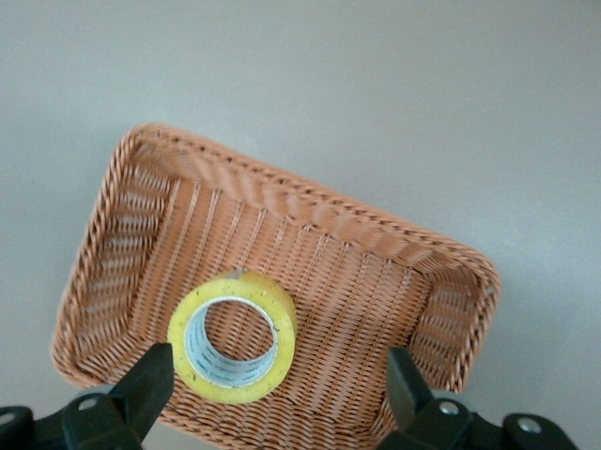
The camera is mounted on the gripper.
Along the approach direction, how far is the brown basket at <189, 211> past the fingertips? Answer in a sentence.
The approach depth from the fingertips to the brown basket at <189, 211> is about 203 mm.
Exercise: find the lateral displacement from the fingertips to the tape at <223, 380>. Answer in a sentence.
The sideways correction needed to align the end effector with the tape at <223, 380> is 62 mm to the left.
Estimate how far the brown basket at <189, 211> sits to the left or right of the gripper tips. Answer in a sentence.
Relative to the jaws, the side-to-side position of the brown basket at <189, 211> is 104 mm to the left.
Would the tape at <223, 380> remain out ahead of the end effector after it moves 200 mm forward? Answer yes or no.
no
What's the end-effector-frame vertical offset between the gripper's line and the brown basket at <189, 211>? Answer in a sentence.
Aligning the fingers with the brown basket at <189, 211>, as seen in the wrist camera, takes a vertical move of 62 mm up.
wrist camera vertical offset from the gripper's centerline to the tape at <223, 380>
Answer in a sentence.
Aligning the fingers with the tape at <223, 380>, as seen in the wrist camera, takes a vertical move of 89 mm down.
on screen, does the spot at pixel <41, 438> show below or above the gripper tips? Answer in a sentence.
The spot at pixel <41, 438> appears below the gripper tips in the shot.
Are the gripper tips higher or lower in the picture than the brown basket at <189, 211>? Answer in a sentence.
In the picture, the gripper tips appear lower than the brown basket at <189, 211>.
